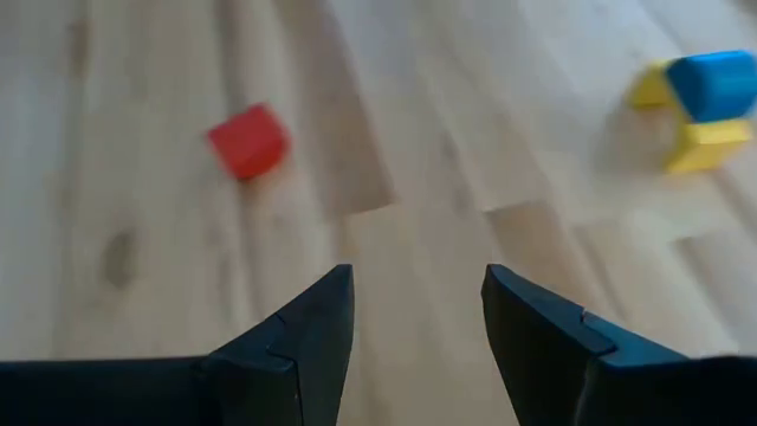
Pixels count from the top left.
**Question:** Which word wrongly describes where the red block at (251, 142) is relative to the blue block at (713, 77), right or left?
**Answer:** right

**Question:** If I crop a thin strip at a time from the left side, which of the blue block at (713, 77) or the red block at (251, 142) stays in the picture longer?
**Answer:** the blue block

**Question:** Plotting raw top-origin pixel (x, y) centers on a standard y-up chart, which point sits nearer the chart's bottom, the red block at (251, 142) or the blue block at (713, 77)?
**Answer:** the blue block

